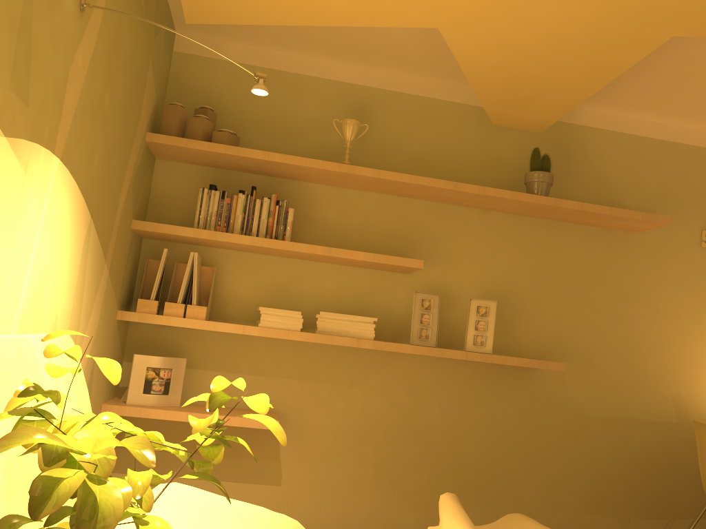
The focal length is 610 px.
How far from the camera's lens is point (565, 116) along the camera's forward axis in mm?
3407

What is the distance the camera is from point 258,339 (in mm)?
3014

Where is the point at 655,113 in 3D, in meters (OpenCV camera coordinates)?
(1.68, -0.84, 3.39)

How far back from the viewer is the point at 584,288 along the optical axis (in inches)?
131

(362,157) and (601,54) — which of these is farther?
(362,157)

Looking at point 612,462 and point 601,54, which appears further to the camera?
point 612,462

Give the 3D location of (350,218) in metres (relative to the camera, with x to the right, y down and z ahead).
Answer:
(-0.01, -0.24, 3.15)

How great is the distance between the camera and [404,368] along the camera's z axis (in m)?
3.12

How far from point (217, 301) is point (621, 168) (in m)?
2.33

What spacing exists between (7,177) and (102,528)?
1.01 meters

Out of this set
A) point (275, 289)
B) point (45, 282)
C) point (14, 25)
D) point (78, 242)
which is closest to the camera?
point (14, 25)

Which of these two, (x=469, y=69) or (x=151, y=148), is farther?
(x=151, y=148)

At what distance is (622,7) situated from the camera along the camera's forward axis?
201 cm

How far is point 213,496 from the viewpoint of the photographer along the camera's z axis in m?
1.48

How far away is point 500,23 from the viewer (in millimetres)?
2194

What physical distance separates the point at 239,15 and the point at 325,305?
1.41 metres

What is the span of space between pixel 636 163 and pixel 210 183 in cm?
235

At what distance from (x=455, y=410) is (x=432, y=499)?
45cm

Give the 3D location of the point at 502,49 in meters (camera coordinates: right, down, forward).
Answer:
(0.58, -0.84, 2.38)

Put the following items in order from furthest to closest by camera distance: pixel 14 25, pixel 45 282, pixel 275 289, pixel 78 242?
pixel 275 289, pixel 78 242, pixel 45 282, pixel 14 25

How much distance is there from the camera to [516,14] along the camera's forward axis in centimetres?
212

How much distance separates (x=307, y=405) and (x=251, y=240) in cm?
88

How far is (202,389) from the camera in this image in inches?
116
